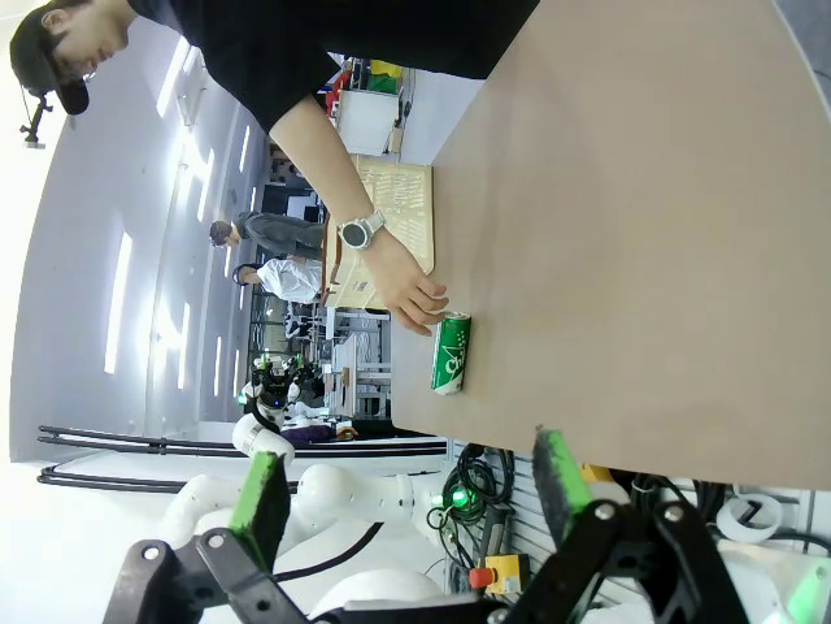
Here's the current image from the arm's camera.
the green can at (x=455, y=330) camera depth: 76.0 cm
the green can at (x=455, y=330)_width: 5.2 cm
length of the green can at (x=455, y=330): 14.5 cm
